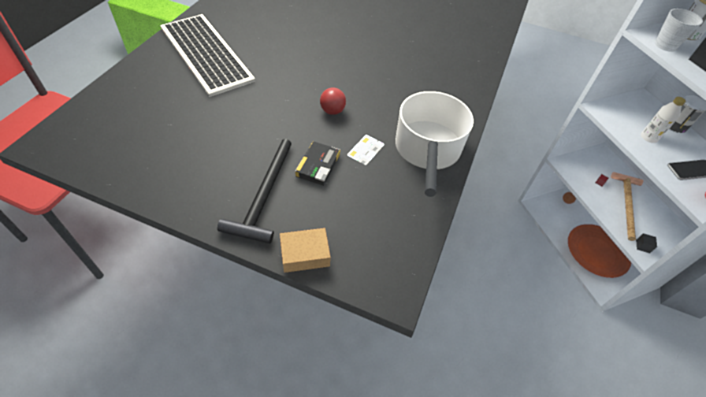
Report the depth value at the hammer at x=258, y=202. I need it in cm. 92cm
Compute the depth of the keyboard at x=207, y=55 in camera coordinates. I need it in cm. 123cm
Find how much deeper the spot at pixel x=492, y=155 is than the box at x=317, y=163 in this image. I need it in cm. 121cm
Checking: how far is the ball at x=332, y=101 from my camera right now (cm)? 109cm
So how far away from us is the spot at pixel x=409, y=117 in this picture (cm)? 111cm
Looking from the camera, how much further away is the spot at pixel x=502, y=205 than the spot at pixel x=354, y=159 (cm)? 98cm
